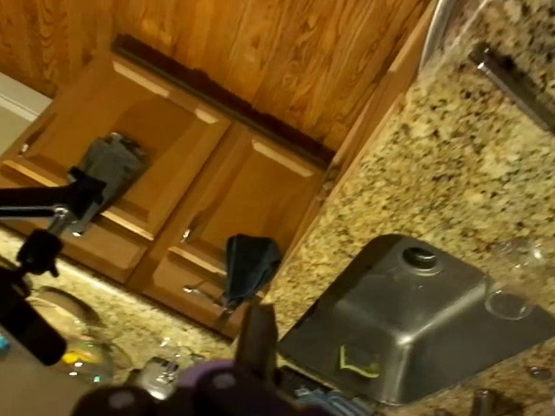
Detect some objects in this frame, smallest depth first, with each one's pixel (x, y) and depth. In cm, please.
- clear drinking glass: [518, 273]; 92.9 cm
- dark cloth towel: [252, 262]; 180.1 cm

